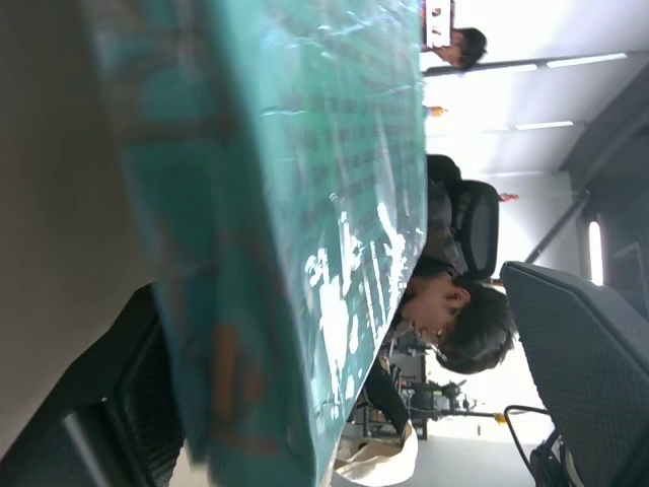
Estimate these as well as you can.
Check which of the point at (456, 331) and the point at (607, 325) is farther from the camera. the point at (456, 331)
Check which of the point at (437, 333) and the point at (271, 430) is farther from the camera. the point at (437, 333)
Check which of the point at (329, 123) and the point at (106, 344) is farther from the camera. the point at (329, 123)
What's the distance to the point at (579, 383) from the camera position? 7.1 centimeters
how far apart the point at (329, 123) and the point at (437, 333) 88.6 centimeters
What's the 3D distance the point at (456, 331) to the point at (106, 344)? 90.6 centimeters
